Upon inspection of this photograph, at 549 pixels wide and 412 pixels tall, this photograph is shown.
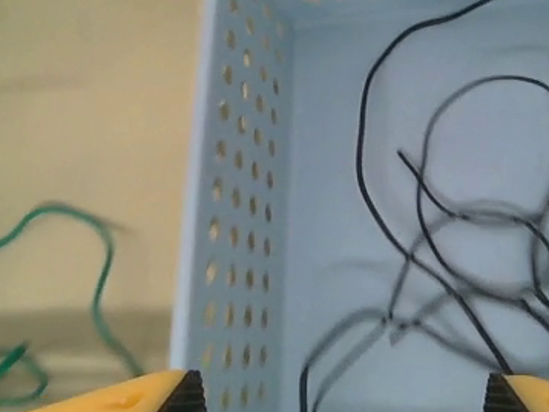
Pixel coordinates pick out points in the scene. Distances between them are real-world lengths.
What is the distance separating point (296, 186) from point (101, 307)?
11.4 centimetres

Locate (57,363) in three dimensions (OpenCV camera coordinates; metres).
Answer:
(-0.105, 0.077, 0.313)

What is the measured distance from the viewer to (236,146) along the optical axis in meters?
0.241

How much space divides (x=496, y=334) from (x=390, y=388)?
0.161 ft

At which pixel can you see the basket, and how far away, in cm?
(243, 183), 24.5 cm

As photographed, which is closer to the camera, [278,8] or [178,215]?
[278,8]

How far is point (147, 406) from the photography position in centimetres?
8.1

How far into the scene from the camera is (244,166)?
0.246 m

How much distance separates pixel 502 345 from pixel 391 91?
12.3 cm

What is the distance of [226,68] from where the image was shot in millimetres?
237

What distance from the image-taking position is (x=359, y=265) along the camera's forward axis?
0.266m

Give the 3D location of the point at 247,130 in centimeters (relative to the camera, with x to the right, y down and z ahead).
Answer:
(-1.1, -3.1, 25.0)

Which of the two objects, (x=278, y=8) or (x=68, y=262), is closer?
(x=278, y=8)

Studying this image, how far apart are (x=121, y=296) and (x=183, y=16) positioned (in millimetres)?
151

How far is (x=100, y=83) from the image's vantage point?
342 mm

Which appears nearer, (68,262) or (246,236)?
(246,236)

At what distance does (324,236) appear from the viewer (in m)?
0.275

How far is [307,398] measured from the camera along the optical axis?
262 mm
